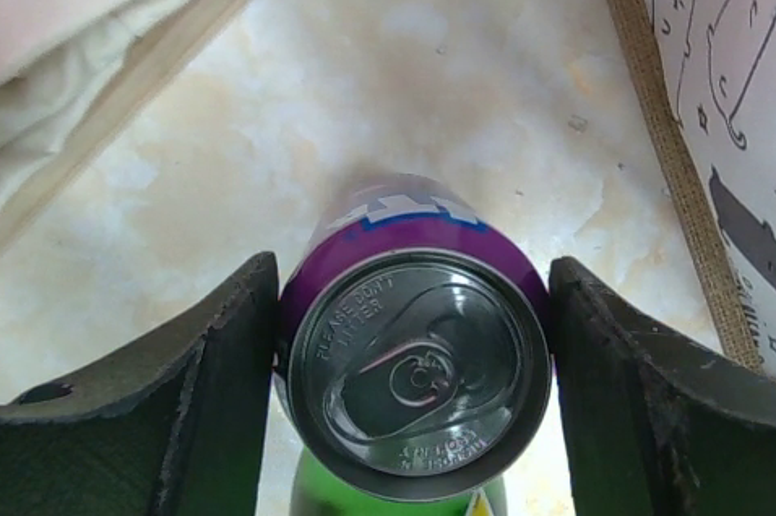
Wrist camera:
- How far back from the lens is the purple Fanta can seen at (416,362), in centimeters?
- 12.3 centimeters.
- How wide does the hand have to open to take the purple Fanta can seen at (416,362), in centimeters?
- 5.8 centimeters.
